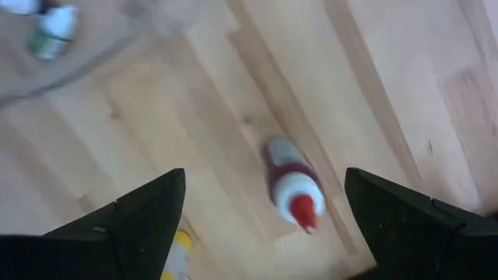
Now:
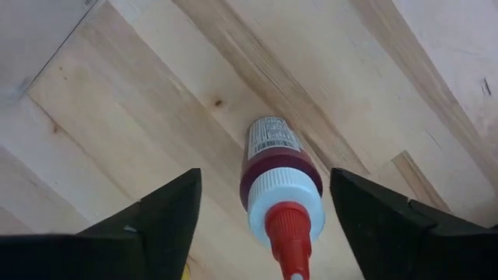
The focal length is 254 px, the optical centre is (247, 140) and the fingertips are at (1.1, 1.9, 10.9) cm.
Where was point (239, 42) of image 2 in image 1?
[272, 82]
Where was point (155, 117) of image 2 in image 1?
[197, 121]
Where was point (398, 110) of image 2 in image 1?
[372, 150]
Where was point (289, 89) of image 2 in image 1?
[301, 123]
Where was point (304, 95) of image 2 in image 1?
[310, 128]
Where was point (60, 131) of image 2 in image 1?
[117, 118]
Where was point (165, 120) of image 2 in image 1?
[204, 125]
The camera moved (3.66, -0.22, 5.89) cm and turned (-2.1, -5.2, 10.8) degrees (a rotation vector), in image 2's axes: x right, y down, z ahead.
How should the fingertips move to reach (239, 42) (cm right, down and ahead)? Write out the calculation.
Same point in image 1: (272, 82)
Lens distortion: small
Without the rotation = (272, 82) rotated by (2.1, 5.2, -10.8) degrees = (283, 66)
Parallax in x = 283 − 239 = 44 px
Pixels from centre = 283 − 247 = 36 px
Depth = (focal length × move right − pixels from centre × move ahead) / parallax = (254 × 3.66 − 36 × 5.89) / 44 = (929.64 − 212.04) / 44 = 717.6 / 44 = 16.3 cm
Right of the camera = (x − centre x) × depth / focal length = (239 − 247) × 16.3 / 254 = -0.5 cm
Down from the camera = (y − centre y) × depth / focal length = (42 − 140) × 16.3 / 254 = -6.3 cm
Offset = (right, down, depth) − fingertips = (-0.5, -6.3, 16.3) − (1.1, 1.9, 10.9) = (-1.6, -8.2, 5.4) cm
Would closing now pinch that exact spot? no
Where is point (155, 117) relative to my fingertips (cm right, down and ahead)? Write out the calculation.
Same point in image 1: (197, 121)
Lens distortion: small
Without the rotation = (197, 121) rotated by (2.1, 5.2, -10.8) degrees = (217, 119)
Parallax in x = 217 − 155 = 62 px
Pixels from centre = 217 − 247 = -30 px
Depth = (focal length × move right − pixels from centre × move ahead) / parallax = (254 × 3.66 − (-30) × 5.89) / 62 = (929.64 − (-176.7)) / 62 = 1106.34 / 62 = 17.8 cm
Right of the camera = (x − centre x) × depth / focal length = (155 − 247) × 17.8 / 254 = -6.4 cm
Down from the camera = (y − centre y) × depth / focal length = (117 − 140) × 17.8 / 254 = -1.6 cm
Offset = (right, down, depth) − fingertips = (-6.4, -1.6, 17.8) − (1.1, 1.9, 10.9) = (-7.5, -3.5, 6.9) cm
Would closing now pinch that exact spot? no
